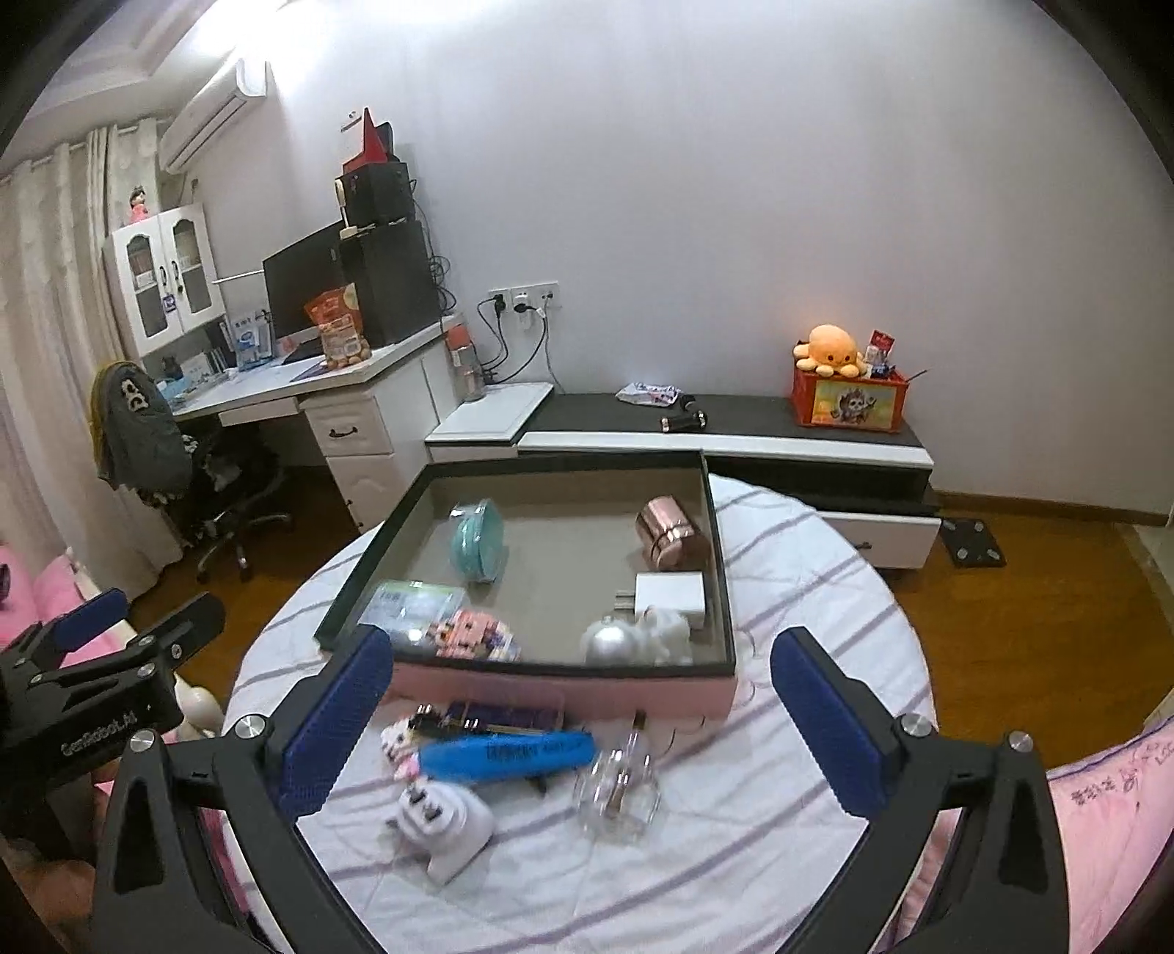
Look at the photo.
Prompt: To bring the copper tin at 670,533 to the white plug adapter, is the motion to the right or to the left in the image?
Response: Left

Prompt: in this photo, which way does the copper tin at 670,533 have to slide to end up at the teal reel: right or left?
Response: Left

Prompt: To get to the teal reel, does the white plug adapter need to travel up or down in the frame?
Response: Up

